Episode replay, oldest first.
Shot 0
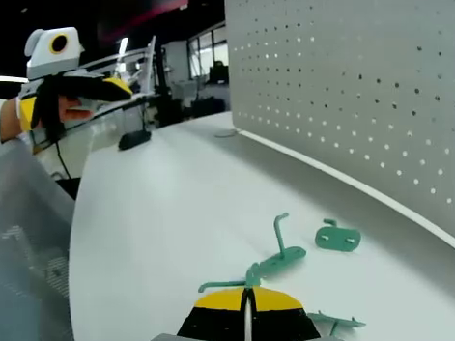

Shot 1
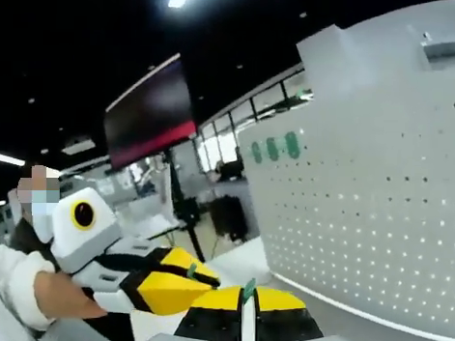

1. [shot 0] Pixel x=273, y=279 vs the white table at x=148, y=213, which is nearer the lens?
pixel x=273, y=279
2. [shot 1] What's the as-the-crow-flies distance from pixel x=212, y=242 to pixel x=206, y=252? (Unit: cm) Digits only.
33.8
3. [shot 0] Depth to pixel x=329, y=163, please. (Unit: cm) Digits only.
28.7
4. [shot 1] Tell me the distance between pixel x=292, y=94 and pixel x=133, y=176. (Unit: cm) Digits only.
418.5
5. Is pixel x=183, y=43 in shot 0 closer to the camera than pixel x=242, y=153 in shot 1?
no
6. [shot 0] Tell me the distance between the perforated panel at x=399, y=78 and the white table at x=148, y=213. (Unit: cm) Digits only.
34.4
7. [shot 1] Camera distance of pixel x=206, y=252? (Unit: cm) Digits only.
256.8
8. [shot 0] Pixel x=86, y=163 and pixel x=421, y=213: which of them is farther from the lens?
pixel x=86, y=163
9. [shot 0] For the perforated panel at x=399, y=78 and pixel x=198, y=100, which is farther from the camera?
pixel x=198, y=100
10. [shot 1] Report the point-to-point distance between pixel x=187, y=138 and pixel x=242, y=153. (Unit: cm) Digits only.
31.2
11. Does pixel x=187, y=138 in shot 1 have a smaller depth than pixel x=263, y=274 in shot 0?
no
